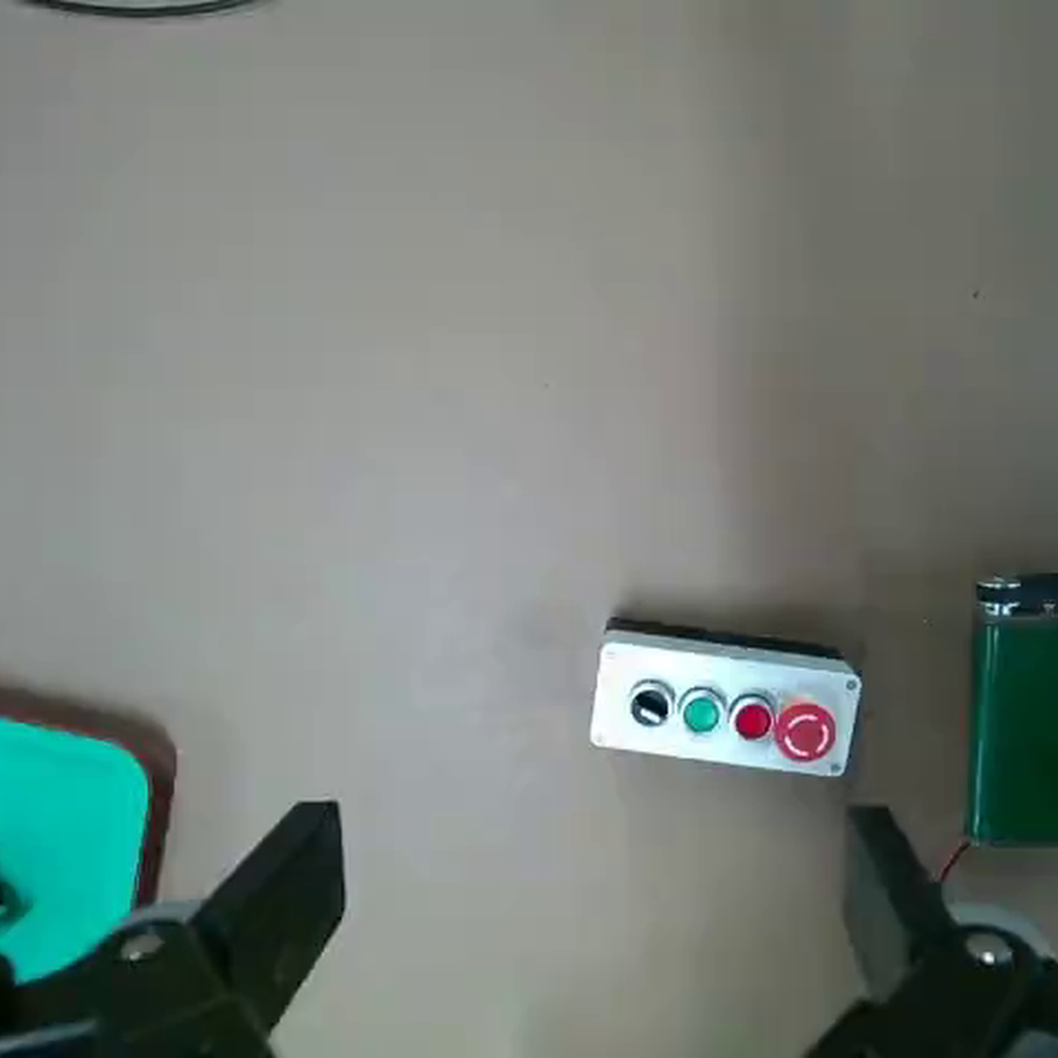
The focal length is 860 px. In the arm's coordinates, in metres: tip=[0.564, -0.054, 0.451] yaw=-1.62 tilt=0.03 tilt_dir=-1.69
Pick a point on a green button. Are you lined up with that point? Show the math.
Green button: pixel (702, 710)
Spot straight below the gripper: (625, 530)
Error right in the picture ≈ 0.048 m
Error up in the picture ≈ -0.108 m
Picture right, in the arm's axes = (cos(yaw), sin(yaw)) = (cos(-1.62), sin(-1.62)) = (-0.049, -0.999)
Picture up, in the arm's axes = (-sin(yaw), cos(yaw)) = (0.999, -0.049)
Move = error right × picture right + error up × picture up = 0.048 × (-0.049, -0.999) + (-0.108) × (0.999, -0.049) = (-0.110, -0.043) m
Target = tip + move = (0.564, -0.054) + (-0.110, -0.043) = (0.454, -0.097) m
Distance to move = √((-0.110)² + (-0.043)²) = 0.118 m
Lined up (within 0.02 m)? 0.118 ≥ 0.02, so no
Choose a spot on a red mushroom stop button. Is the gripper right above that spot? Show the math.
Red mushroom stop button: pixel (805, 732)
Spot straight below the gripper: (625, 530)
Error right in the picture ≈ 0.114 m
Error up in the picture ≈ -0.120 m
Picture right, in the arm's axes = (cos(yaw), sin(yaw)) = (cos(-1.62), sin(-1.62)) = (-0.049, -0.999)
Picture up, in the arm's axes = (-sin(yaw), cos(yaw)) = (0.999, -0.049)
Move = error right × picture right + error up × picture up = 0.114 × (-0.049, -0.999) + (-0.120) × (0.999, -0.049) = (-0.125, -0.108) m
Target = tip + move = (0.564, -0.054) + (-0.125, -0.108) = (0.439, -0.162) m
Distance to move = √((-0.125)² + (-0.108)²) = 0.165 m
Lined up (within 0.02 m)? 0.165 ≥ 0.02, so no
